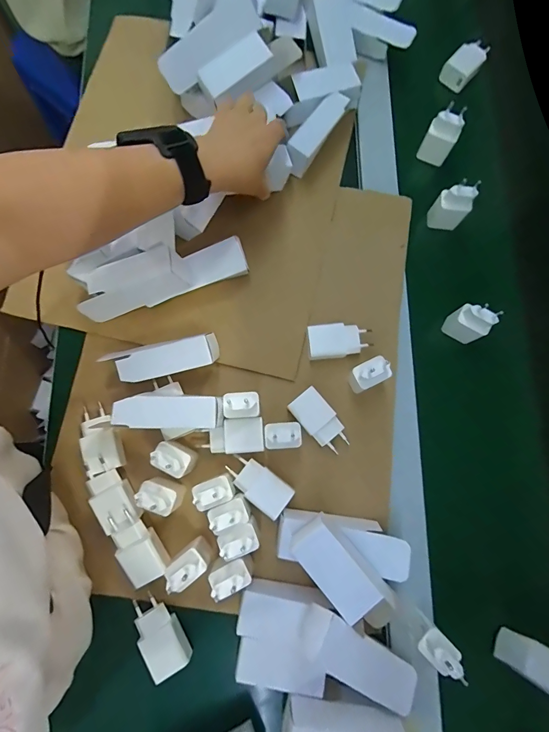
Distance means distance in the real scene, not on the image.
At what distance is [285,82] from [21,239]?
1.340 feet

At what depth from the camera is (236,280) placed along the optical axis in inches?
17.95

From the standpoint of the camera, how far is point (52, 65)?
93.4cm

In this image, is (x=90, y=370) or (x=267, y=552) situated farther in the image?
(x=90, y=370)

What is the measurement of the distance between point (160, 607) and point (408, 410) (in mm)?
358

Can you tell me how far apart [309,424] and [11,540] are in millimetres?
278

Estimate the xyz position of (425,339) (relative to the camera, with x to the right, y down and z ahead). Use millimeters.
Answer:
(252, -44, 594)

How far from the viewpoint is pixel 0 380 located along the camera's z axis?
3.048ft

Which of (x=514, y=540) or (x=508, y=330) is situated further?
(x=508, y=330)

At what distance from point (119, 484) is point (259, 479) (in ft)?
0.501

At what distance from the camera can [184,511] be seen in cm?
40.9

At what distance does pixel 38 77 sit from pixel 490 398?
4.453 feet

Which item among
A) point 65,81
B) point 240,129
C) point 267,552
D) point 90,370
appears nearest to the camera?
point 240,129

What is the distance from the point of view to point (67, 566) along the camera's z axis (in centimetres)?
32.8

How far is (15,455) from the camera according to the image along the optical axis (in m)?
0.390

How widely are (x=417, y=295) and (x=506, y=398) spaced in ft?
0.685

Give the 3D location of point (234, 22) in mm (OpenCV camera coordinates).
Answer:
(-46, -403, 415)

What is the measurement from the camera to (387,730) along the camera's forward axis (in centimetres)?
32.7

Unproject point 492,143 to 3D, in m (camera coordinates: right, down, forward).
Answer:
(0.314, -0.321, 0.510)

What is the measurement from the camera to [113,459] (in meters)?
0.398

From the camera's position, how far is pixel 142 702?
37.7 centimetres

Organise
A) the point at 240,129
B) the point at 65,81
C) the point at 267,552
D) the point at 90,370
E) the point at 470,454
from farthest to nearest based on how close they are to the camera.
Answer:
1. the point at 65,81
2. the point at 470,454
3. the point at 90,370
4. the point at 267,552
5. the point at 240,129

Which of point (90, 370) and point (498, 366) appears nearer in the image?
point (90, 370)
